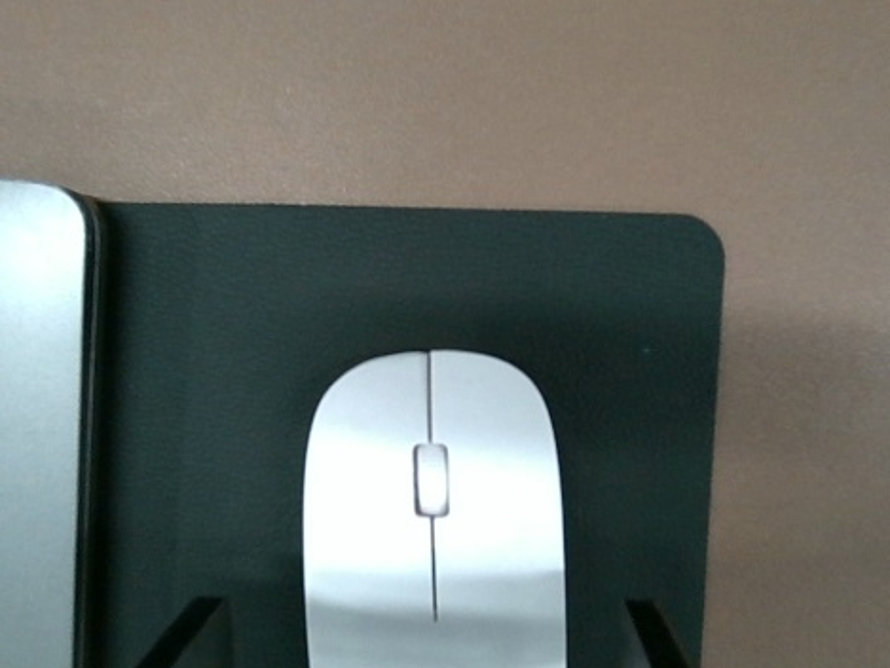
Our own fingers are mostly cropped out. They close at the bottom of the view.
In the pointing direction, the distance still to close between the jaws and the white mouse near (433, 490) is 7 millimeters.
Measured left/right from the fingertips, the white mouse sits 2 millimeters right.
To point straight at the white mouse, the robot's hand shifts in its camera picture up.
